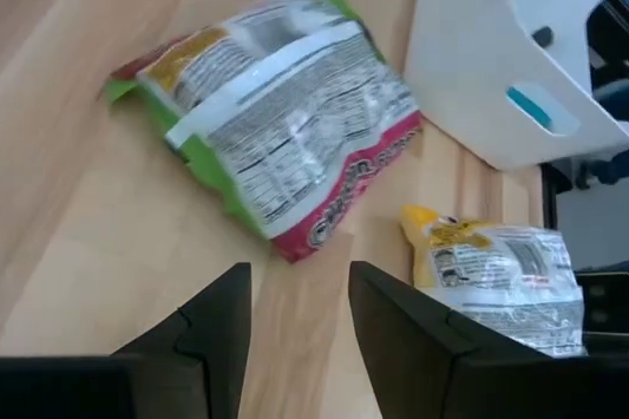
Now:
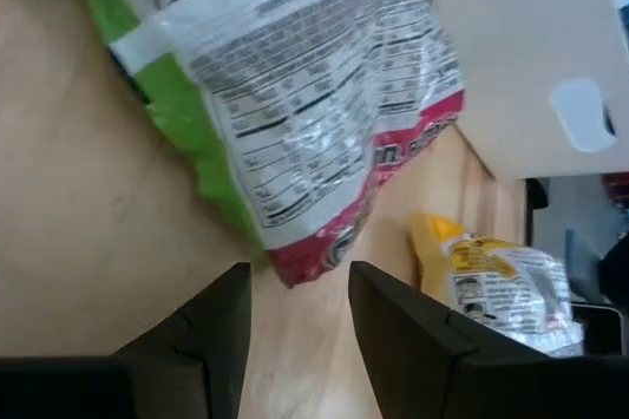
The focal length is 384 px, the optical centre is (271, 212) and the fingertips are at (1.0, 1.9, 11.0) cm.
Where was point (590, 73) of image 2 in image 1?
[526, 76]
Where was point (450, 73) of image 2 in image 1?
[403, 101]
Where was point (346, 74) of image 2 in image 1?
[300, 125]
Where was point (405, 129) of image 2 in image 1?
[370, 147]
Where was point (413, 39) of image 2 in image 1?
[354, 89]
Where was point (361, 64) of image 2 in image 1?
[313, 115]
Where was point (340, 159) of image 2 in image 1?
[306, 177]
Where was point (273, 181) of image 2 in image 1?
[262, 195]
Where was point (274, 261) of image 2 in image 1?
[276, 246]
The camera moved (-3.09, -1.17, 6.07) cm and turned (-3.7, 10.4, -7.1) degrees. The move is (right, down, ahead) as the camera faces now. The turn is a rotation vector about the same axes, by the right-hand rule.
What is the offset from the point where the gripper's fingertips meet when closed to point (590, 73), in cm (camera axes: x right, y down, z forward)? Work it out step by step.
Match in image 1: (526, 76)
Lens distortion: small
With the camera's turn undone = (526, 76) rotated by (3.7, -10.4, 7.1) degrees = (454, 89)
Shift in x = 454 - 590 = -136 px
Pixels from centre = 454 - 271 = 183 px
Depth = (focal length * move right - pixels from centre * move ahead) / shift = (384 * (-3.09) - 183 * 6.07) / (-136) = (-1186.56 - 1110.81) / (-136) = -2297.37 / (-136) = 16.9 cm
Right of the camera ≈ 14.3 cm
Down from the camera ≈ -6.2 cm
From the fingertips = (right, down, depth) - fingertips = (14.3, -6.2, 16.9) - (1.0, 1.9, 11.0) = (13.3, -8.1, 5.9) cm
If I closed now, would that point be between the fingertips? no
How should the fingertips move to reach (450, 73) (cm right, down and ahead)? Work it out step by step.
Match in image 1: (403, 101)
Lens distortion: small
With the camera's turn undone = (403, 101) rotated by (3.7, -10.4, 7.1) degrees = (344, 92)
Shift in x = 344 - 450 = -106 px
Pixels from centre = 344 - 271 = 73 px
Depth = (focal length * move right - pixels from centre * move ahead) / shift = (384 * (-3.09) - 73 * 6.07) / (-106) = (-1186.56 - 443.11) / (-106) = -1629.67 / (-106) = 15.4 cm
Right of the camera = (x - centre x) * depth / focal length = (450 - 271) * 15.4 / 384 = 7.2 cm
Down from the camera = (y - centre y) * depth / focal length = (73 - 212) * 15.4 / 384 = -5.6 cm
From the fingertips = (right, down, depth) - fingertips = (7.2, -5.6, 15.4) - (1.0, 1.9, 11.0) = (6.2, -7.5, 4.4) cm
If I closed now, would that point be between the fingertips? no
